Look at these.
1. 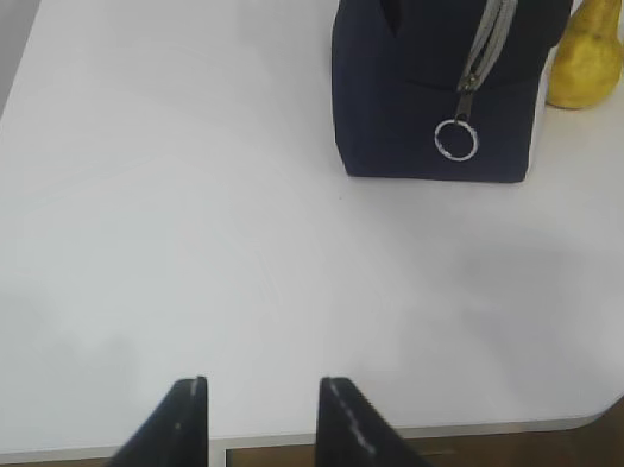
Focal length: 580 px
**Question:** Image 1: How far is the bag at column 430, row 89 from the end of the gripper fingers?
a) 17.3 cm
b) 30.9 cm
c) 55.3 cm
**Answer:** b

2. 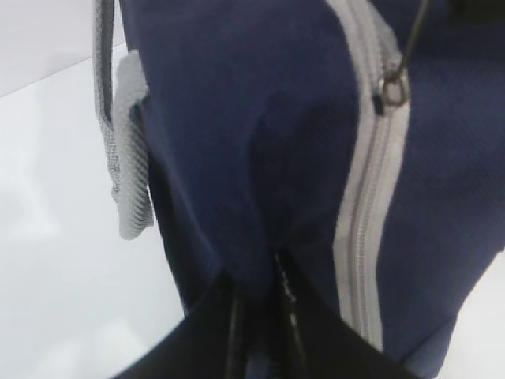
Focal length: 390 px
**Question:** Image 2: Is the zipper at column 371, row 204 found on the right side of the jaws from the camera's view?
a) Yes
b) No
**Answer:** a

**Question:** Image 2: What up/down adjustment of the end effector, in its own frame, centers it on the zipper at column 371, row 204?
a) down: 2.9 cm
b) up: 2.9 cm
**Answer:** b

